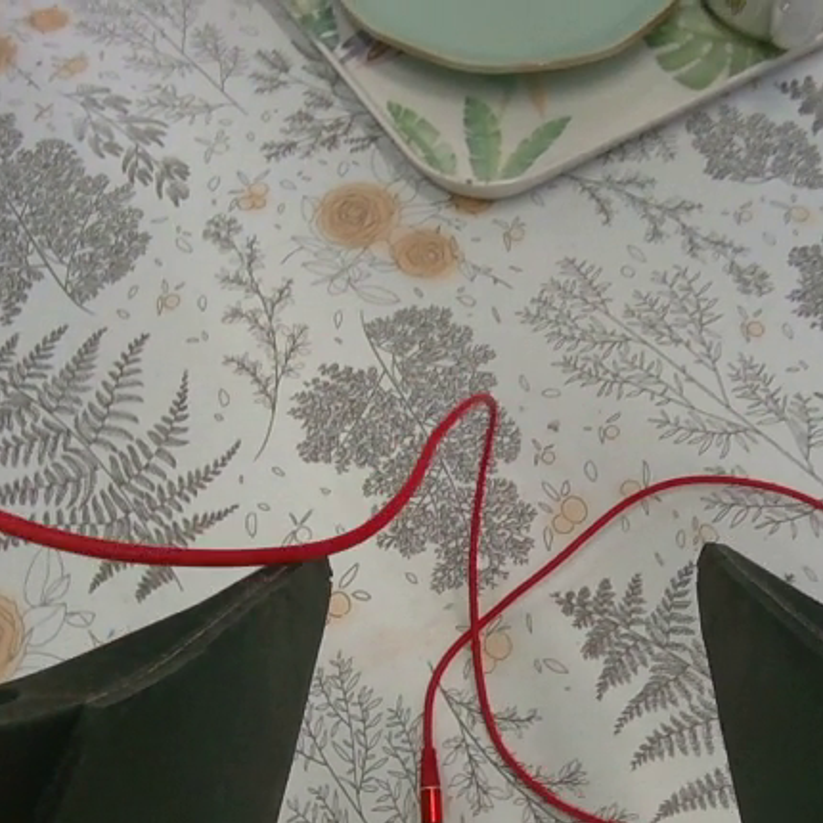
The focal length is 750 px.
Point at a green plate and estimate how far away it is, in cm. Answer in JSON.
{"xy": [481, 37], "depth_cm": 37.8}
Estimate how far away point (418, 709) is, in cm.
26.3
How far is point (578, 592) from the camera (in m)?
0.28
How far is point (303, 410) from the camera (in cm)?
31.2
